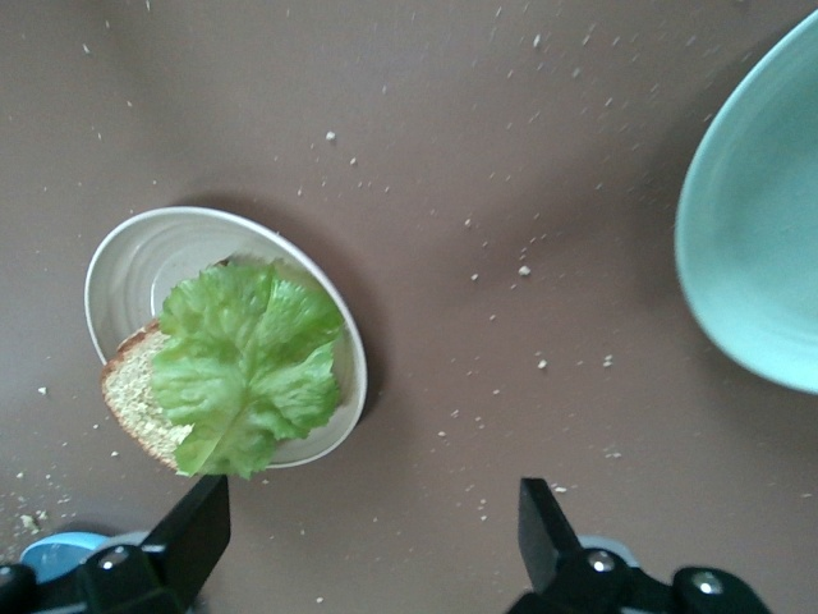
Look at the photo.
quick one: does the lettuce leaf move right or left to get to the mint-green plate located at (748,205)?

right

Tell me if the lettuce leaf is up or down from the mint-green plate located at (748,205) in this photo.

down

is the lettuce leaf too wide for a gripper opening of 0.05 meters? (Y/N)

Y.

